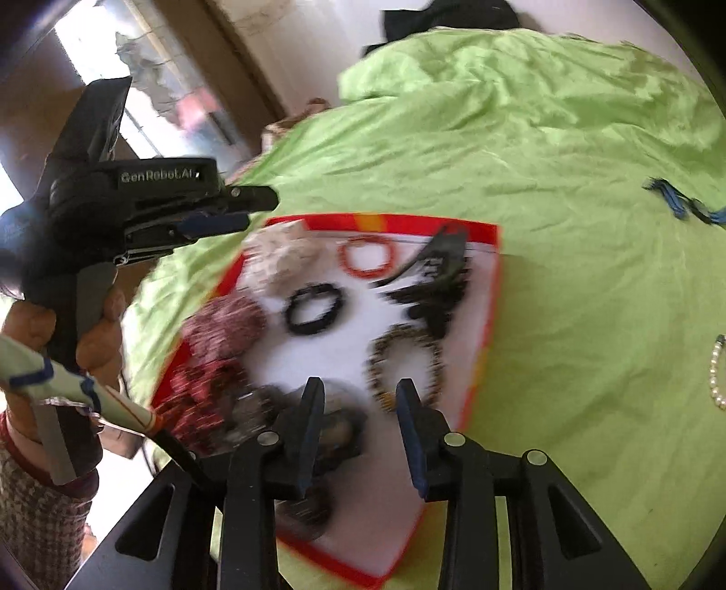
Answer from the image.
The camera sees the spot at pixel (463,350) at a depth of 17.6 cm.
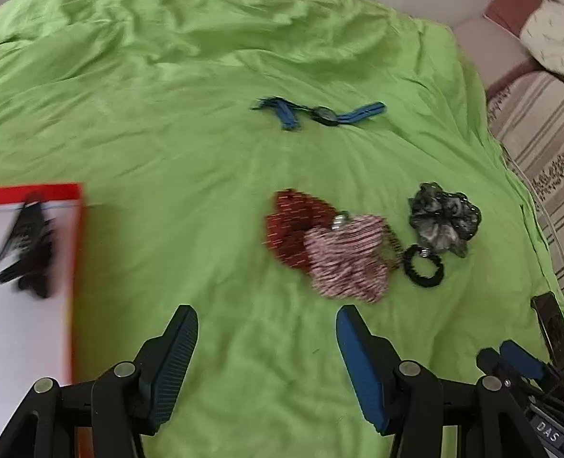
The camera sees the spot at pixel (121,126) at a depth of 30.7 cm.
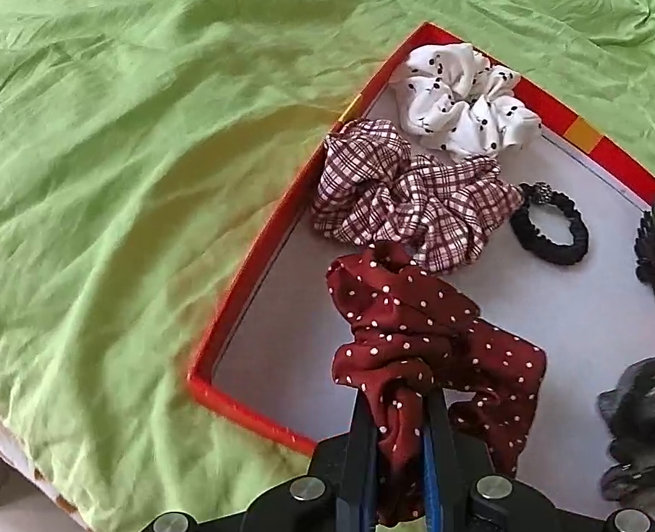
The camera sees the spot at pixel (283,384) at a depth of 15.5 cm.
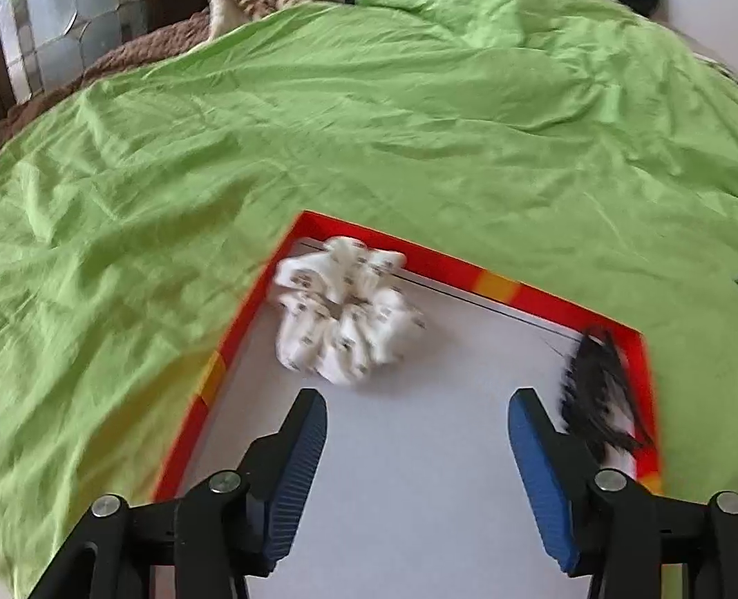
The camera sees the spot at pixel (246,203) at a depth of 29.7 cm.
